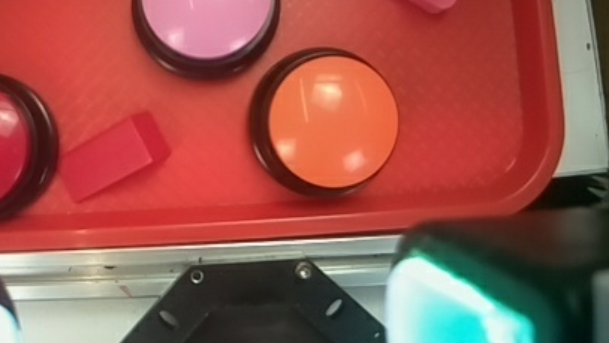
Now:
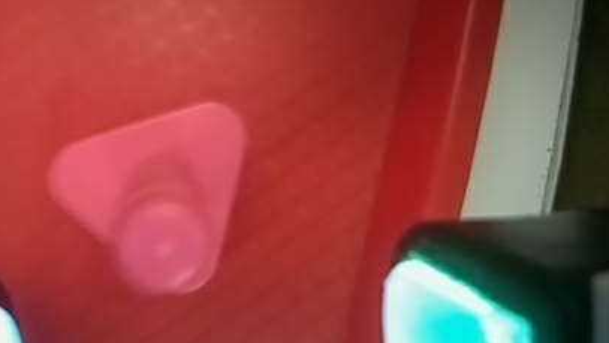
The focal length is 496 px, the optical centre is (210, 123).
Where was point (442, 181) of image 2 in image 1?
out of view
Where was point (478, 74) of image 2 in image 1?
out of view
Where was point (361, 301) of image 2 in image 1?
[516, 10]
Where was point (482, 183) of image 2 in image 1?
out of view
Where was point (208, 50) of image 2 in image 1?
out of view
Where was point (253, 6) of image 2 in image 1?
out of view
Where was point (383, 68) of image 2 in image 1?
out of view
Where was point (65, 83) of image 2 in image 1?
out of view
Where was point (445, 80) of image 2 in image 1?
out of view
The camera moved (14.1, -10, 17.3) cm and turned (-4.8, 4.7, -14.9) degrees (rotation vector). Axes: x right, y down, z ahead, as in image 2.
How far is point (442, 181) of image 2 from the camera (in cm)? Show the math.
In image 1: out of view, so can't triangulate
Depth by eye ≈ 13.0 cm
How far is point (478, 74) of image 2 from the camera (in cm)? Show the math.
In image 1: out of view, so can't triangulate
Depth by eye ≈ 12.9 cm
